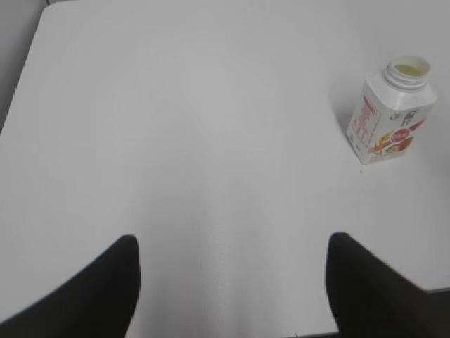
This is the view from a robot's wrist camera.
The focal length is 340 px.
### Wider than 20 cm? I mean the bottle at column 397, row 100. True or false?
false

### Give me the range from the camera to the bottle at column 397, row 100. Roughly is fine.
~33 cm

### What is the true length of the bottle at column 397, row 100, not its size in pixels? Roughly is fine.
~12 cm

